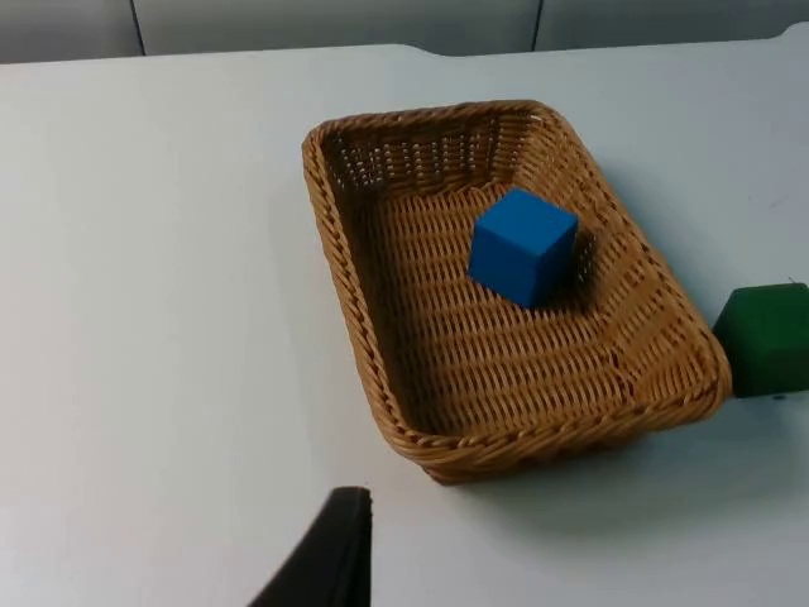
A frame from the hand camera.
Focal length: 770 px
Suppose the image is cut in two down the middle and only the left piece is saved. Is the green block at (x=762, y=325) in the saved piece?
no
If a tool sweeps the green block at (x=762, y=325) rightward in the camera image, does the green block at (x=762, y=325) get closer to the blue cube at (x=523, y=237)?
no
